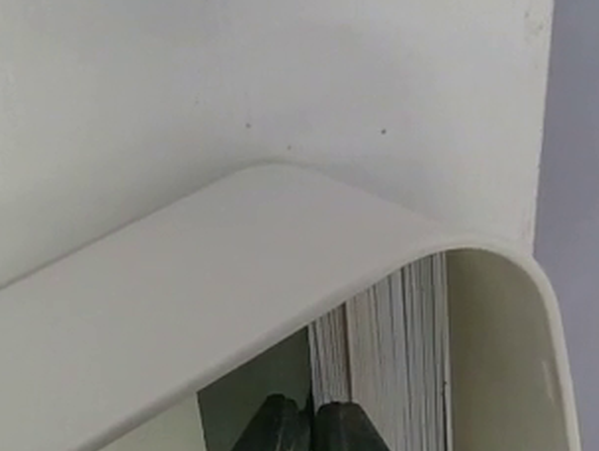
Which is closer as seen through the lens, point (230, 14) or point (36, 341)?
point (36, 341)

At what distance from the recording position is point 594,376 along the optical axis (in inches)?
11.68

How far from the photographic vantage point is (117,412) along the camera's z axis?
12.2 centimetres

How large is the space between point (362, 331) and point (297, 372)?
1.7cm

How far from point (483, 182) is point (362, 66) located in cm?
5.9

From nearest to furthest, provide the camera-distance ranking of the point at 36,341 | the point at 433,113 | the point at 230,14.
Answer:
the point at 36,341, the point at 230,14, the point at 433,113

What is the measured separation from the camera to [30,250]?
7.27 inches

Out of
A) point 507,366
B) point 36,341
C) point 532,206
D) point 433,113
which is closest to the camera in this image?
point 36,341

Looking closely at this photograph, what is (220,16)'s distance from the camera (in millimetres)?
195

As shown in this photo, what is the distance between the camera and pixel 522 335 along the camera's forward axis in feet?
0.55

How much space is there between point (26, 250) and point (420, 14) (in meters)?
0.12

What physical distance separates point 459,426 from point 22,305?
0.353 ft

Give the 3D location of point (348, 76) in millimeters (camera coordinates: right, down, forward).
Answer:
(13, -40, 214)

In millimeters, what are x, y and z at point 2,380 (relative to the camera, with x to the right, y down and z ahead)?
(-54, 28, 139)

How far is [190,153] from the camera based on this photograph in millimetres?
198

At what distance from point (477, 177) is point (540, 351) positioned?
0.09 metres

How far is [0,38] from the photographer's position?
0.17 meters

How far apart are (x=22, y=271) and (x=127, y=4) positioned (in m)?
0.07

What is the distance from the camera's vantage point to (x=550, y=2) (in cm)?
24.2

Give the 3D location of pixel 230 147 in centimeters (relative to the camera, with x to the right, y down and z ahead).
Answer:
(-1.8, -1.9, 20.3)

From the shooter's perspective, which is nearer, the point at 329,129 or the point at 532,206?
the point at 329,129

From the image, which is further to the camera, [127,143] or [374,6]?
[374,6]

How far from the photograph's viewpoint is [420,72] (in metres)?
0.23
